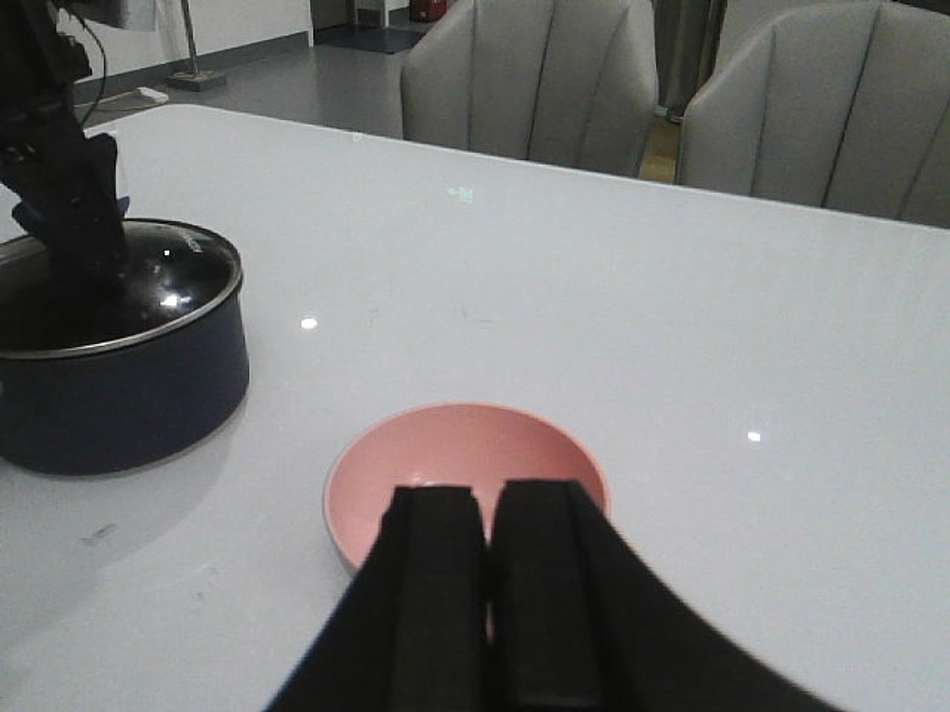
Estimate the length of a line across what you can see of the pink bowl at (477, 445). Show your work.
Physical size: about 13.3 cm
Edges: (324, 503), (577, 443)
Size in pixels = sqrt((577 - 324)^2 + (503 - 443)^2) = 260 px
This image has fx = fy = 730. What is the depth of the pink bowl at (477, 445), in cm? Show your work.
Depth = focal length * physical size / size in pixels = 730 * 13.3 / 260 = 37.3 cm
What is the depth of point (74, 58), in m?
0.364
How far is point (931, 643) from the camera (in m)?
0.349
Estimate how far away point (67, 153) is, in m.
0.376
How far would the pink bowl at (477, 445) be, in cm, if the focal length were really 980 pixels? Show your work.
Depth = focal length * physical size / size in pixels = 980 * 13.3 / 260 = 50.1 cm
